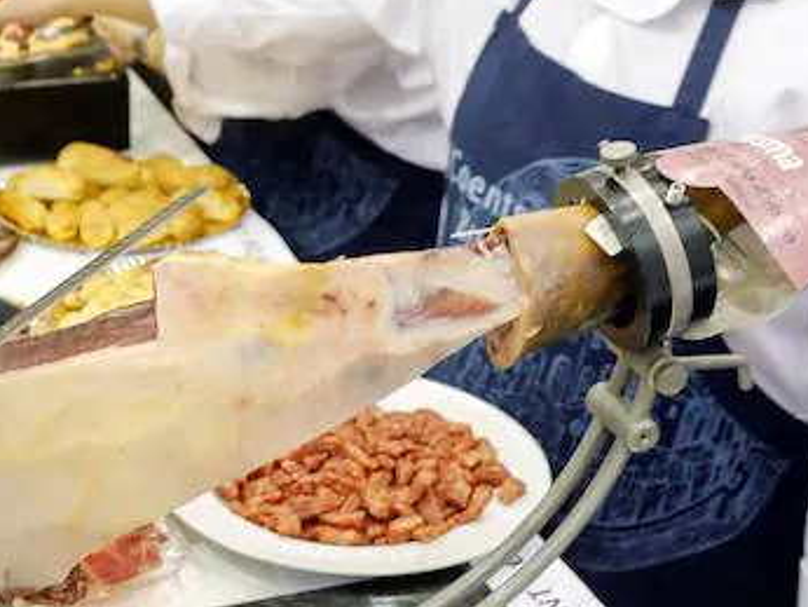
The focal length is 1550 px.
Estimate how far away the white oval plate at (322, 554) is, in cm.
163.4
